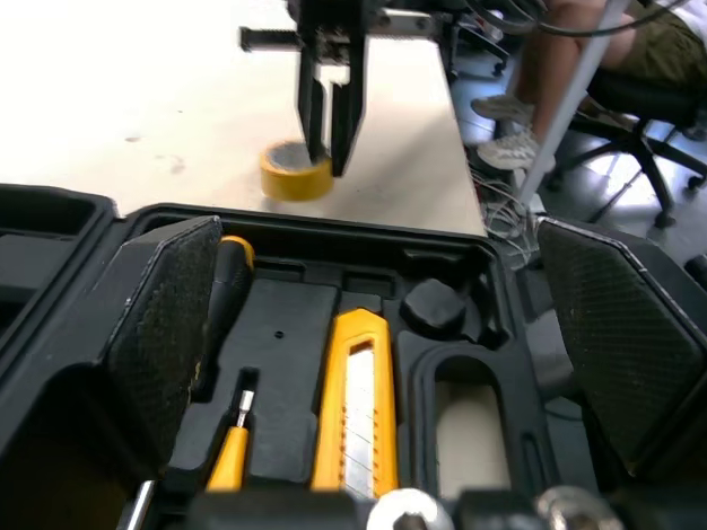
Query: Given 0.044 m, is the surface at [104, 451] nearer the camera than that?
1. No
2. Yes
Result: 1
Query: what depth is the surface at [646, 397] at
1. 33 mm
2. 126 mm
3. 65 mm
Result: 3
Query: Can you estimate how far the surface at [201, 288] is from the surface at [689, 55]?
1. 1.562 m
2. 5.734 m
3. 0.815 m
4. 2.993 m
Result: 1
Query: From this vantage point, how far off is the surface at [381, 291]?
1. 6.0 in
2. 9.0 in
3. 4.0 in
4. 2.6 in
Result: 2
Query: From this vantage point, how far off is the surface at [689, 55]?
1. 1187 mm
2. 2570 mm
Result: 1
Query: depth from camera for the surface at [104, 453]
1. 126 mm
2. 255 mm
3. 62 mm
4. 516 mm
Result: 3
